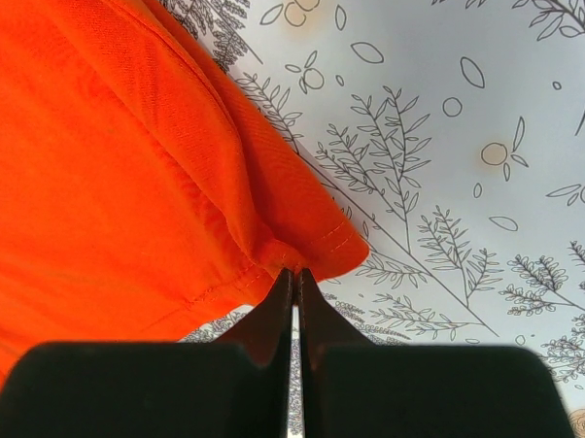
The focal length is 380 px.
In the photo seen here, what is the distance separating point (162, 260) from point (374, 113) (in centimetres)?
12.6

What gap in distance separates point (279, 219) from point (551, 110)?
99mm

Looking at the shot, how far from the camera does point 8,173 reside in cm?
17.8

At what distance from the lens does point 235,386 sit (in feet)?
0.117

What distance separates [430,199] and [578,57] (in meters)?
0.060

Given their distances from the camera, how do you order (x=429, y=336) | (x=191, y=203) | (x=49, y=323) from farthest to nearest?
(x=49, y=323) → (x=429, y=336) → (x=191, y=203)

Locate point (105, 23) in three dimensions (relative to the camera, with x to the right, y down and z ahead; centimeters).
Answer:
(-6.0, -6.2, 12.3)

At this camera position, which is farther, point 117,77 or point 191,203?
point 191,203

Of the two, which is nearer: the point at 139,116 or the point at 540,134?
the point at 540,134

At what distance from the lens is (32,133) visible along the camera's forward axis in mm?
162

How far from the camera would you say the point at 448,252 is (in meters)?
0.154

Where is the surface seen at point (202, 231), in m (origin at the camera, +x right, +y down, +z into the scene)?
(-0.040, 0.006, 0.170)

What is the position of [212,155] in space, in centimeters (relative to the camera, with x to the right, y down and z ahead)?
(-2.9, -2.3, 14.0)

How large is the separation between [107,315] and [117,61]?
0.161 metres

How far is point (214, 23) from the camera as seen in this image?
0.122m

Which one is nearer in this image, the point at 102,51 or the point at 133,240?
the point at 102,51

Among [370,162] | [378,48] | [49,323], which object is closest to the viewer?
[378,48]

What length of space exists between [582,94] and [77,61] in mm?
166

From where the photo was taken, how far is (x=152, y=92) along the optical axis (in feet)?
0.434

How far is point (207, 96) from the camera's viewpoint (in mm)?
129

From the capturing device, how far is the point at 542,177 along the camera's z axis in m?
0.127

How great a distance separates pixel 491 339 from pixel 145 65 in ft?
0.612

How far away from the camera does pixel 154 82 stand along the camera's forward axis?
0.427 feet
